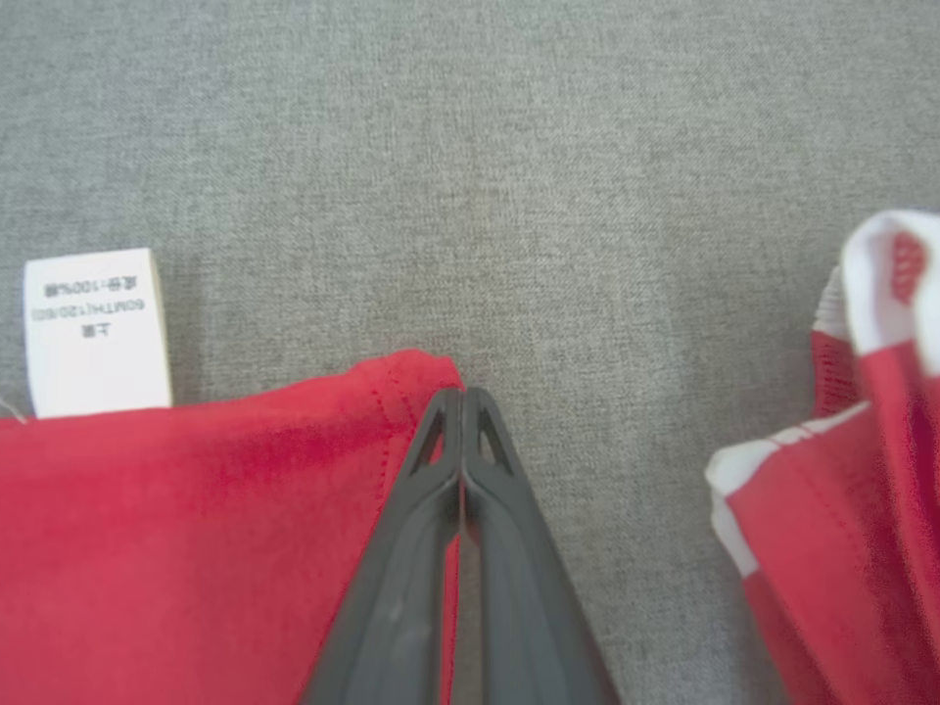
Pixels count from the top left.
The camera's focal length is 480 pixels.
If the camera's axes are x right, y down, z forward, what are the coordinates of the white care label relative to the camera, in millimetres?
[-82, 2, 101]

